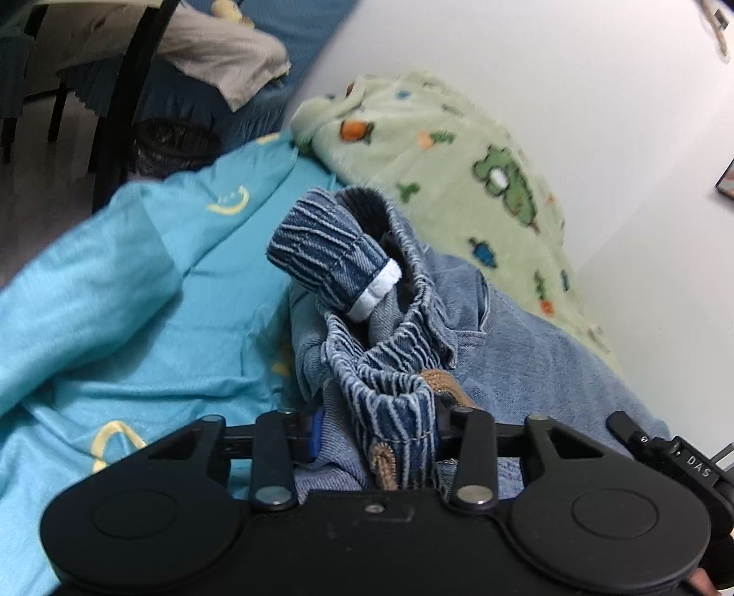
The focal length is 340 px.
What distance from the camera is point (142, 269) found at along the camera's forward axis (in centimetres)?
14.9

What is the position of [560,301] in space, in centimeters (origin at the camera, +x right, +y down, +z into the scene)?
(36.3, -2.4, 60.1)

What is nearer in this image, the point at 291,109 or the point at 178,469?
the point at 178,469

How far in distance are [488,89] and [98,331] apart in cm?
114.4

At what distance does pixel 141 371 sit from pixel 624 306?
118.5 cm

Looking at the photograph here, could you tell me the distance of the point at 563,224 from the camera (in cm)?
97.9

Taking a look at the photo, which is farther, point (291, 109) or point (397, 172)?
point (291, 109)

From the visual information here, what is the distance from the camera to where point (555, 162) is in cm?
96.3

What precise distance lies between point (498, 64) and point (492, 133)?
1.517 ft

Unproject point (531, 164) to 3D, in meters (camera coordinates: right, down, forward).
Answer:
(0.510, -0.487, 0.955)

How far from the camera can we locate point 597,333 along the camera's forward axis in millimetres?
697

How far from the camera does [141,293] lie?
150mm

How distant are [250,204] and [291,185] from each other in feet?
0.39

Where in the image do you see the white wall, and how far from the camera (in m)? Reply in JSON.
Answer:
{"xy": [597, 92], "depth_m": 0.781}

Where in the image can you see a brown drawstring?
[383,466]

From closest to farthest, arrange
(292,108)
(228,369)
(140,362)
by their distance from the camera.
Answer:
(140,362)
(228,369)
(292,108)

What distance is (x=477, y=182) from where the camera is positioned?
0.55 metres

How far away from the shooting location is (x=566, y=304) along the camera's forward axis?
62.0 cm

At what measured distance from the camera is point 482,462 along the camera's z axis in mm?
71
